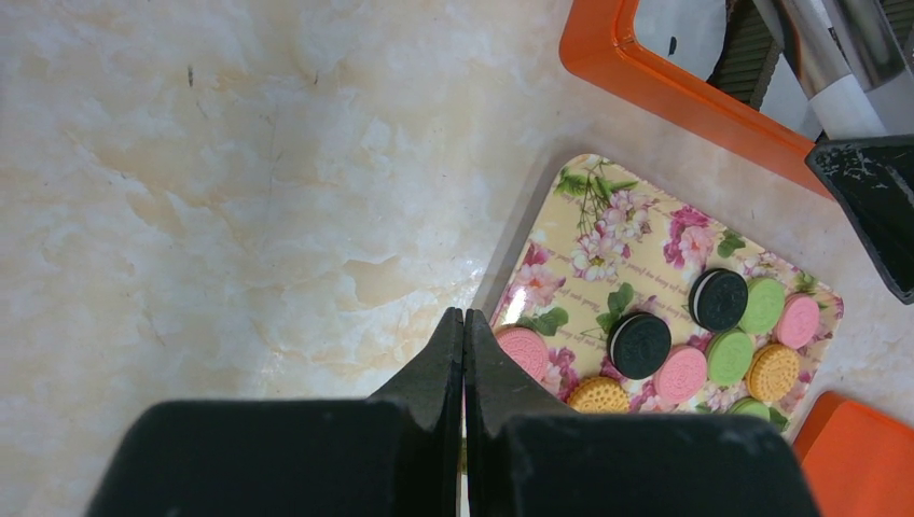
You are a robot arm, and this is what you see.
> To push the black cookie at (639, 341) away from the gripper, which side of it should your hand go on, right or left, as seen from the camera?
1. left
2. right
1.
> Starting from the centre of the picture, which direction leads away from the pink cookie at (680, 376), left or right?
1. left
2. right
1.
> If the gripper moved sideways into the pink cookie at (680, 376), which side of the gripper, right or left, would trail behind the contact, as the camera sees it?
1. left
2. right
1.
